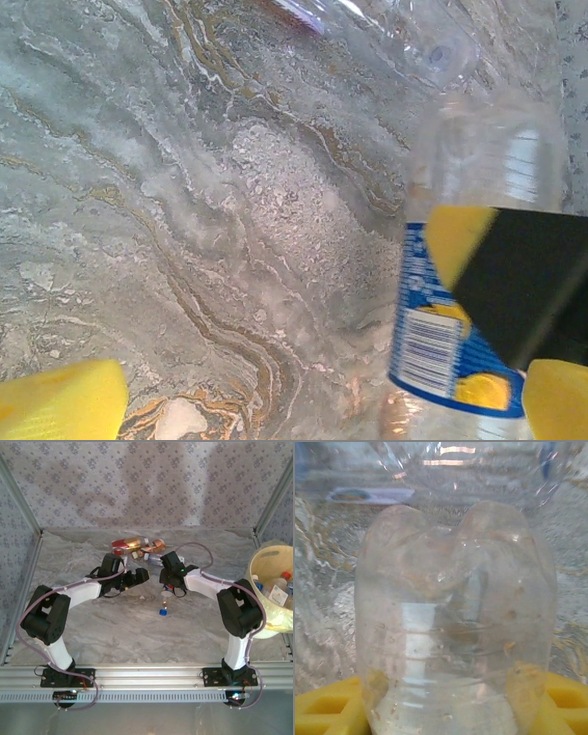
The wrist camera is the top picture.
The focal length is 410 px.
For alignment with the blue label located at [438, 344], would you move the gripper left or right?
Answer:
Looks like right.
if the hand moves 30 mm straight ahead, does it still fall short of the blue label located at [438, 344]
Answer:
yep
